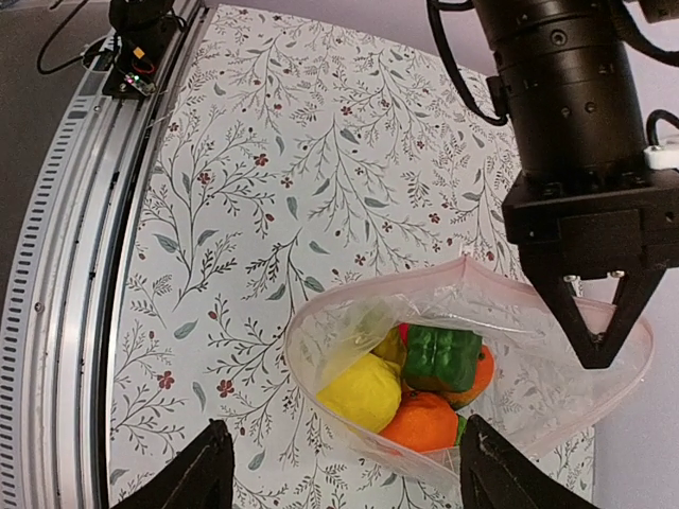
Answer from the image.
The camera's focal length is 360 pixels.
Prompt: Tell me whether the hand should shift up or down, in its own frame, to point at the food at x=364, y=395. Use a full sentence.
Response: In the gripper's own frame, pointing straight at the food at x=364, y=395 requires the gripper to move down.

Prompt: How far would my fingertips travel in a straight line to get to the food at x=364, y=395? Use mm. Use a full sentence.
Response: The food at x=364, y=395 lies roughly 167 millimeters from the fingertips.

